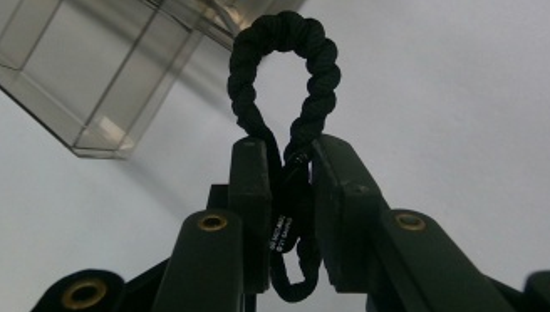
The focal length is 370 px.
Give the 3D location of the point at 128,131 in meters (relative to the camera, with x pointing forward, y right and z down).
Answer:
(0.157, -0.065, -0.011)

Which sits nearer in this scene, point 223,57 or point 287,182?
point 287,182

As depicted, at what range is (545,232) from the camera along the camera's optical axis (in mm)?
189

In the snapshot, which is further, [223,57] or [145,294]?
[223,57]

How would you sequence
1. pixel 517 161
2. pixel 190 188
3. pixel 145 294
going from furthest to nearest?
1. pixel 190 188
2. pixel 517 161
3. pixel 145 294

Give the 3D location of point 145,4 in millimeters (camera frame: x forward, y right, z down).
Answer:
(240, -88, -103)

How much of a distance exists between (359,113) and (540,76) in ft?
0.308

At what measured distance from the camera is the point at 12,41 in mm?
257

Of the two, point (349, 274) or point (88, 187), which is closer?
point (349, 274)

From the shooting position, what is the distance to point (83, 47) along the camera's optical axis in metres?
0.247

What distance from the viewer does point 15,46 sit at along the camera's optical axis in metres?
0.256

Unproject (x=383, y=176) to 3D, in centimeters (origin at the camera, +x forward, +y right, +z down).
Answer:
(20.5, 6.0, 1.2)

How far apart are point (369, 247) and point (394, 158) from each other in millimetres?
135

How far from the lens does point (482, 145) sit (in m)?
0.197

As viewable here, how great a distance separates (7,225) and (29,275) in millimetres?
39

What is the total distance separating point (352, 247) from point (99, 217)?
0.204m

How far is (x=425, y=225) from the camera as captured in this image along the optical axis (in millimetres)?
73

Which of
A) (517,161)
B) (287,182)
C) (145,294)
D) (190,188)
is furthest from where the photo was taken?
(190,188)

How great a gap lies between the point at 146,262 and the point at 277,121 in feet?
0.393

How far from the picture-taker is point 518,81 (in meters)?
0.197

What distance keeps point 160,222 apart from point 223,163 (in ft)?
0.181

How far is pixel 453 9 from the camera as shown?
20.5 centimetres

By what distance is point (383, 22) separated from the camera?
21.2 cm
